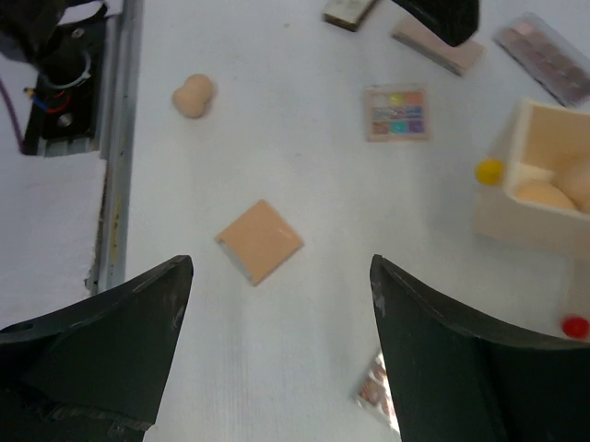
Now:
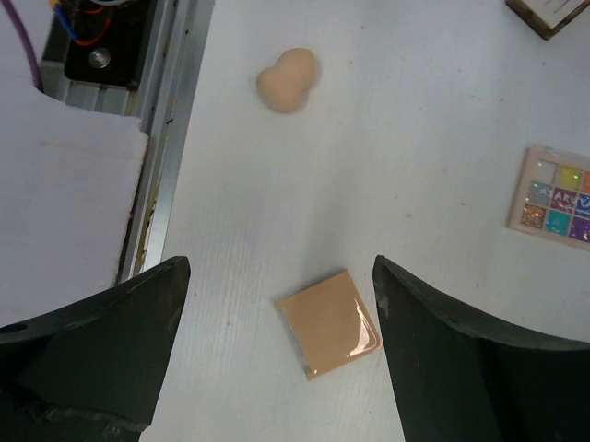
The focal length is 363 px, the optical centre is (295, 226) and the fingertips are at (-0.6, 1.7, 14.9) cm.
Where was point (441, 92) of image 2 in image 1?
[298, 78]
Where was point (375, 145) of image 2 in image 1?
[264, 120]
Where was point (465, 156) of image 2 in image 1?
[325, 108]
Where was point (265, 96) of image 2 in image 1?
[181, 108]
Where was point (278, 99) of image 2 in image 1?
[190, 107]
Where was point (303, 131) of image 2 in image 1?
[213, 125]
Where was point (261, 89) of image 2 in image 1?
[177, 104]
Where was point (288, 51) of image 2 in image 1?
[190, 76]
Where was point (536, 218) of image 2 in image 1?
[384, 129]
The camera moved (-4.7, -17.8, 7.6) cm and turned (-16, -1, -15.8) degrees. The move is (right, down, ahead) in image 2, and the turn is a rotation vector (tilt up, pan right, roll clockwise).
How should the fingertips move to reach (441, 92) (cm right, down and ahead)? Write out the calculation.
In image 1: (298, 78)
Lens distortion: small
Without the rotation = (298, 78) rotated by (16, 1, 15.8) degrees = (368, -49)
Disparity in y = -49 - 92 = -141 px
Pixels from centre = -49 - 226 = -275 px
Depth = (focal length * move down - pixels from centre * move ahead) / disparity = (363 * (-17.8) - (-275) * 7.6) / (-141) = (-6461.4 - (-2090)) / (-141) = -4371.4 / (-141) = 31.0 cm
Right of the camera ~ 12.6 cm
Down from the camera ~ -11.6 cm
Offset = (right, down, depth) - fingertips = (12.6, -11.6, 31.0) - (-0.6, 1.7, 14.9) = (13.2, -13.3, 16.1) cm
If I closed now, would that point be between the fingertips? no
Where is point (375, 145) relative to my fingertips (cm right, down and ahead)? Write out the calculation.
In image 1: (264, 120)
Lens distortion: small
Without the rotation = (264, 120) rotated by (16, 1, 15.8) degrees = (316, -6)
Disparity in y = -6 - 145 = -151 px
Pixels from centre = -6 - 226 = -232 px
Depth = (focal length * move down - pixels from centre * move ahead) / disparity = (363 * (-17.8) - (-232) * 7.6) / (-151) = (-6461.4 - (-1763.2)) / (-151) = -4698.2 / (-151) = 31.1 cm
Right of the camera = (x - centre x) * depth / focal length = (375 - 295) * 31.1 / 363 = 6.9 cm
Down from the camera = (y - centre y) * depth / focal length = (145 - 226) * 31.1 / 363 = -6.9 cm
Offset = (right, down, depth) - fingertips = (6.9, -6.9, 31.1) - (-0.6, 1.7, 14.9) = (7.5, -8.6, 16.2) cm
If I closed now, would that point be between the fingertips? no
